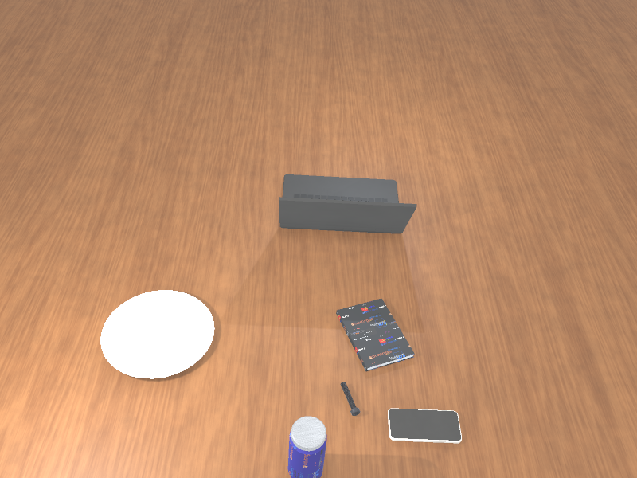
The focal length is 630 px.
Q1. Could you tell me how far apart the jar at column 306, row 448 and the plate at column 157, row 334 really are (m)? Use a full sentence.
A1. The actual distance between the jar at column 306, row 448 and the plate at column 157, row 334 is close to 0.49 m.

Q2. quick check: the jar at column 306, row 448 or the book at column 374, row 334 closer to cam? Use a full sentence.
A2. Between the jar at column 306, row 448 and the book at column 374, row 334, the one closer to the camera is the jar.

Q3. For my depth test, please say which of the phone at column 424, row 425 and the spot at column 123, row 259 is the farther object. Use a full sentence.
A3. Measured from the camera, the farther of the phone at column 424, row 425 and the spot at column 123, row 259 is the spot at column 123, row 259.

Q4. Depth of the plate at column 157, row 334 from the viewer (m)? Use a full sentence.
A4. The range from the camera to the plate at column 157, row 334 is 1.41 m.

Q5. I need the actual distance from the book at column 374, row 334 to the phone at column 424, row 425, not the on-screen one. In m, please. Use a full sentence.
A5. The real-world distance between the book at column 374, row 334 and the phone at column 424, row 425 is approximately 0.24 m.

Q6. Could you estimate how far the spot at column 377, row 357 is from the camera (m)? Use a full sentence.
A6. The depth of the spot at column 377, row 357 is 1.38 m.

